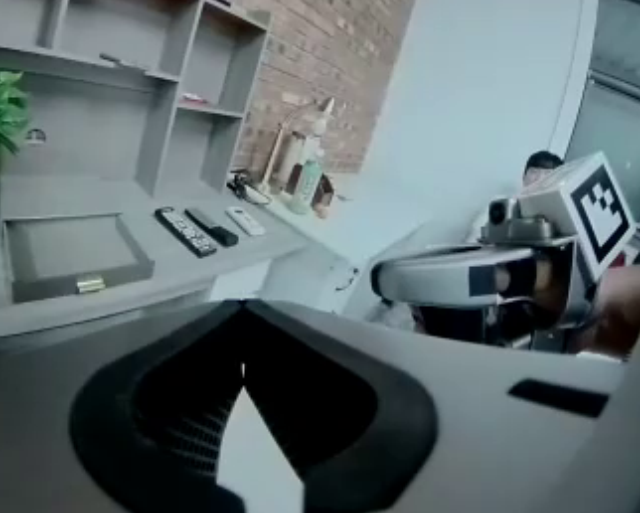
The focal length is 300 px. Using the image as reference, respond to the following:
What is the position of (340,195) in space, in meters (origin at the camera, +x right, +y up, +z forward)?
(0.102, 0.275, 1.404)

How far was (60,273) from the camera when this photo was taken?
14.47 inches

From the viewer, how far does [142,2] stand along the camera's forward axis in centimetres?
46.8

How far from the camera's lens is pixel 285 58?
3.254ft

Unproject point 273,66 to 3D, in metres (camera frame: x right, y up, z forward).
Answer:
(-0.150, 0.706, 0.967)

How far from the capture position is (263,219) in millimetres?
904

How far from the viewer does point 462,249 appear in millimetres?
250

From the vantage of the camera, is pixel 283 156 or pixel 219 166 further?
pixel 283 156

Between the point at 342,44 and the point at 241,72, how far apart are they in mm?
737

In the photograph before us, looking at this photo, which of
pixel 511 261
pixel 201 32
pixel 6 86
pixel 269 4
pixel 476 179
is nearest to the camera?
pixel 511 261

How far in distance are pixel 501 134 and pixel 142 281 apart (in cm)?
199.5

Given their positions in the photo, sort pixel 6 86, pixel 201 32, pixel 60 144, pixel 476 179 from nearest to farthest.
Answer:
pixel 6 86, pixel 60 144, pixel 201 32, pixel 476 179

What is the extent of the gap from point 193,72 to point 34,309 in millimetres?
757

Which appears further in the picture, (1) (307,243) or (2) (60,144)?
(1) (307,243)

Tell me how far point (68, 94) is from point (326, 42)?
3.636 feet

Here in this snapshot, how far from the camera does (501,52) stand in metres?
1.515

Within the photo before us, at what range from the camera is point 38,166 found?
0.516 m

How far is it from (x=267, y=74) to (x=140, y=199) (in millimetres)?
672

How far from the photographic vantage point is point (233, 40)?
2.479 ft

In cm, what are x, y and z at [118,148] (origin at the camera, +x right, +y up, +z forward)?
(-55.5, 27.7, 66.8)

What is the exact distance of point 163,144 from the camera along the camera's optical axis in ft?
2.147

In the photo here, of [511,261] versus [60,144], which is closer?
[511,261]

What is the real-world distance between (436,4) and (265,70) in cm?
153.5
